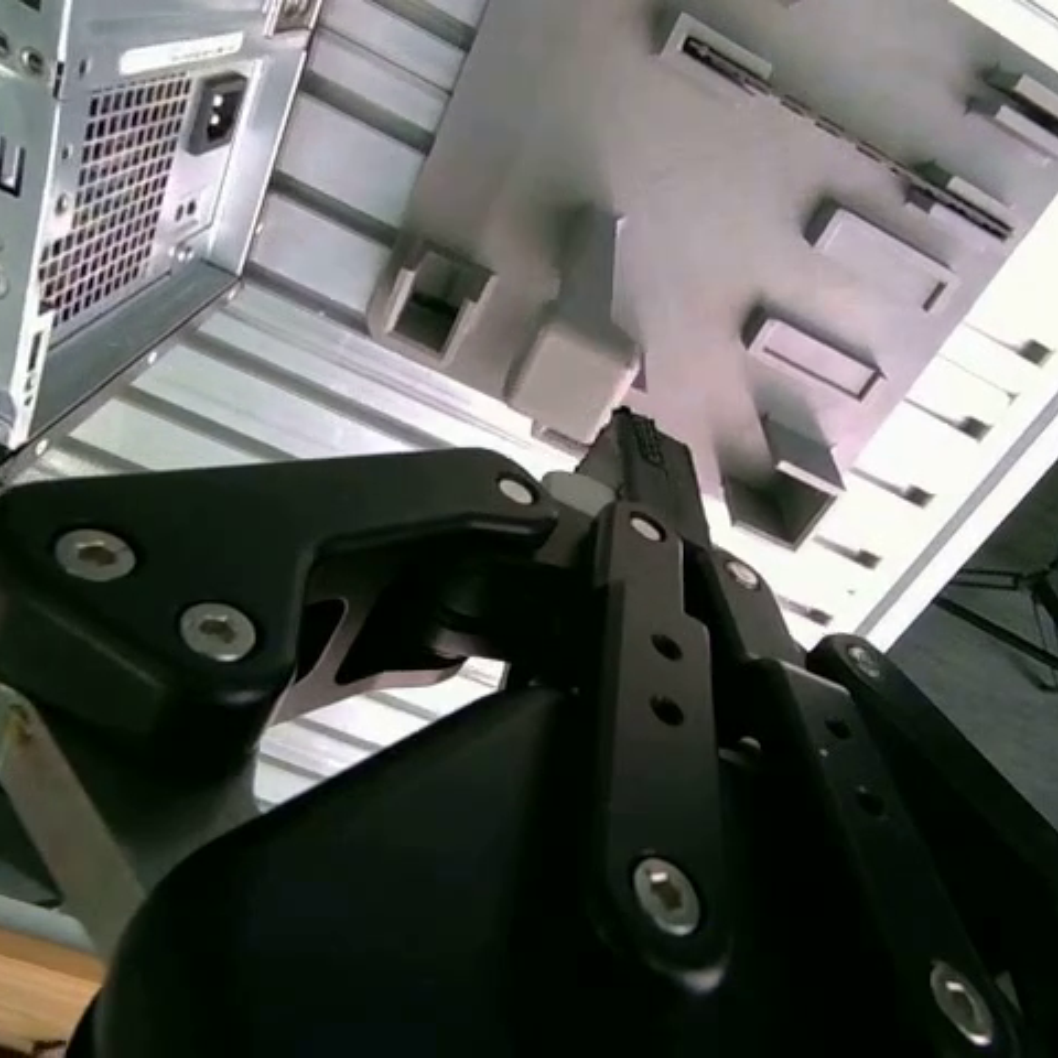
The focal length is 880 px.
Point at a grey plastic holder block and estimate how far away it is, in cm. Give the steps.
Position in the image: (706, 122)
Edges: (457, 85), (963, 316)
Size in the image = sqrt((963 - 457)**2 + (316 - 85)**2) = 556 px
Physical size ~ 21.6 cm
Depth = focal length * physical size / size in the image = 880 * 21.6 / 556 = 34.2 cm
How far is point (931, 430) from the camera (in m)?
0.39
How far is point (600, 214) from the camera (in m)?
0.34
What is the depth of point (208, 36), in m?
0.23
